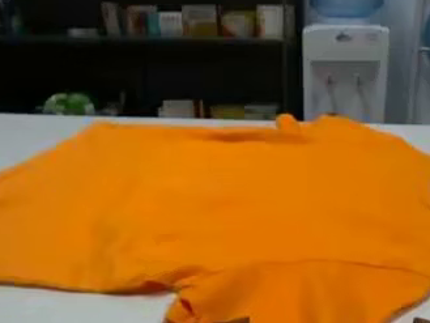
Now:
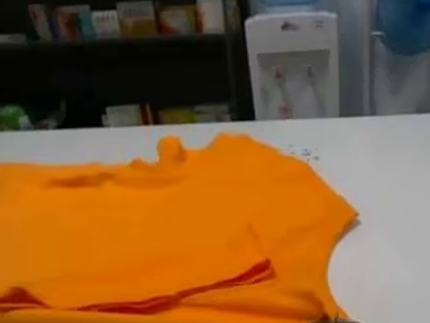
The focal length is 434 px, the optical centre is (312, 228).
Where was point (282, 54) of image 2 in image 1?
[336, 62]
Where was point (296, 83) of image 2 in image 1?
[345, 90]
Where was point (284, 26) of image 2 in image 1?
[339, 37]
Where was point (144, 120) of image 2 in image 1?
[196, 114]
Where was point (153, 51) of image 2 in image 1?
[211, 52]
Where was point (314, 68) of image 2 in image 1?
[363, 77]
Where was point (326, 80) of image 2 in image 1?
[374, 89]
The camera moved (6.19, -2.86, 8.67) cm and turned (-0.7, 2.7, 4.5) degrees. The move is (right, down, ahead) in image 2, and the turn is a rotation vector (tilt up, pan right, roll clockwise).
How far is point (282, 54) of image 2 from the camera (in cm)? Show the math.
In image 1: (336, 62)
Lens distortion: small
Without the rotation = (336, 62) rotated by (0.7, -2.7, -4.5) degrees = (302, 55)
Shift in x = 302 - 282 = 20 px
Pixels from centre = 302 - 312 = -10 px
Depth = (focal length * move right - pixels from centre * move ahead) / shift = (434 * 6.19 - (-10) * 8.67) / 20 = (2686.46 - (-86.7)) / 20 = 2773.16 / 20 = 138.7 cm
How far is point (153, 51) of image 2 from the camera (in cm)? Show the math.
In image 1: (211, 52)
Lens distortion: small
Without the rotation = (211, 52) rotated by (0.7, -2.7, -4.5) degrees = (175, 53)
Shift in x = 175 - 153 = 22 px
Pixels from centre = 175 - 312 = -137 px
Depth = (focal length * move right - pixels from centre * move ahead) / shift = (434 * 6.19 - (-137) * 8.67) / 22 = (2686.46 - (-1187.79)) / 22 = 3874.25 / 22 = 176.1 cm
